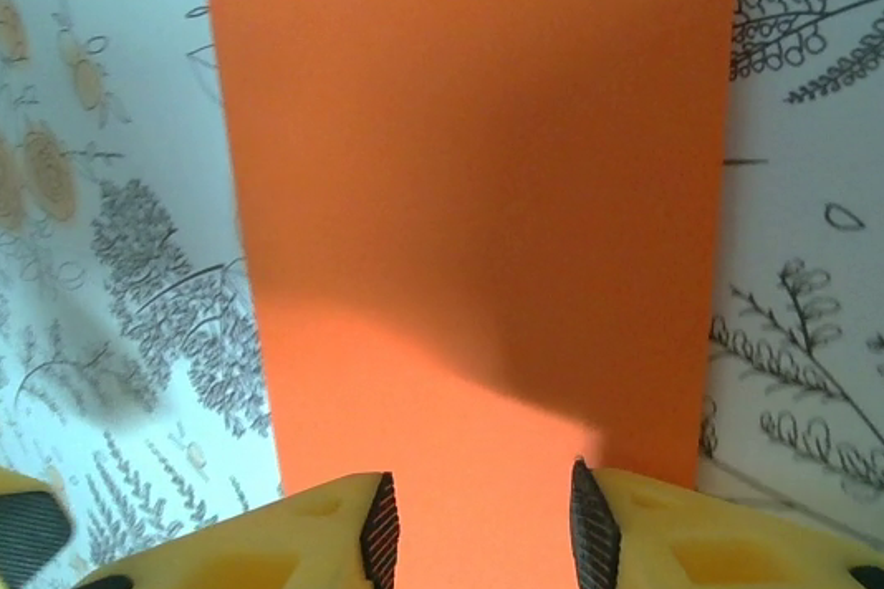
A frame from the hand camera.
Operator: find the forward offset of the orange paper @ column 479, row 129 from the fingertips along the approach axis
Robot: 2.5 cm or so.
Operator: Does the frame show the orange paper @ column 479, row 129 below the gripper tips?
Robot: No.
